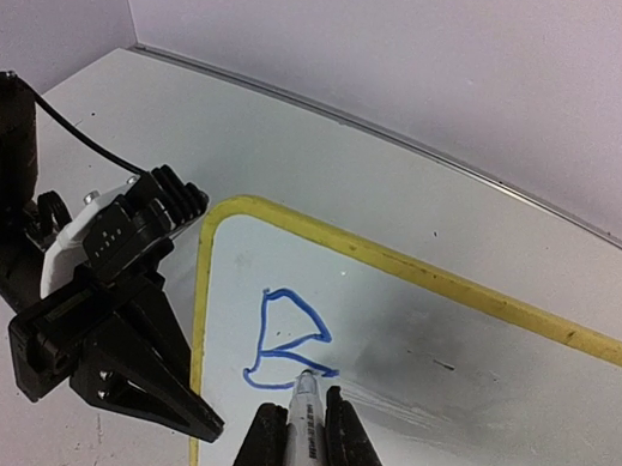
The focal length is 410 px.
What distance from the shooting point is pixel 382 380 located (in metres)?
0.136

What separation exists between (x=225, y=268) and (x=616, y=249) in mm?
442

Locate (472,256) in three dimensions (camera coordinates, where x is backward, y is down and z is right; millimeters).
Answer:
(-376, 24, 155)

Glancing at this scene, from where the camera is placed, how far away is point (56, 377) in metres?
0.169

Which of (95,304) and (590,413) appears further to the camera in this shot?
(95,304)

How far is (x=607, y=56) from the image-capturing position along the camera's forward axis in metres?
0.293

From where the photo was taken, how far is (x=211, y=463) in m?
0.209

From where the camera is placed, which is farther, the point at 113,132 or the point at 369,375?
the point at 113,132

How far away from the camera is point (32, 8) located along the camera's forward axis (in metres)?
0.500

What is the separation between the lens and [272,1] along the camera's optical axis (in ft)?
1.569

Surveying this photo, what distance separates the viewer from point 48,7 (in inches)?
20.66

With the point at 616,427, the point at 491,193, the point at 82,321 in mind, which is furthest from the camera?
the point at 491,193

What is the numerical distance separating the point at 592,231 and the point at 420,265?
41.5 cm

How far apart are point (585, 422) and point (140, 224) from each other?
0.169 metres

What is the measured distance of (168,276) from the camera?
1.183ft

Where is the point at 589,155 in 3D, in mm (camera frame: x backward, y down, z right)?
(-369, -79, 298)

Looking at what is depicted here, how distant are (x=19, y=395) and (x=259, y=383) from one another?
0.878ft

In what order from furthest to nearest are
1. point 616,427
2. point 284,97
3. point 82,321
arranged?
1. point 284,97
2. point 82,321
3. point 616,427

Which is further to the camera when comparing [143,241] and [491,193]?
[491,193]

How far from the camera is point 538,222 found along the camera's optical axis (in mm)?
402

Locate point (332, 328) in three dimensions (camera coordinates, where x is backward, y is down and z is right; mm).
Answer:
(-137, 32, 7)

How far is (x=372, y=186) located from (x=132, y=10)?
0.589 m
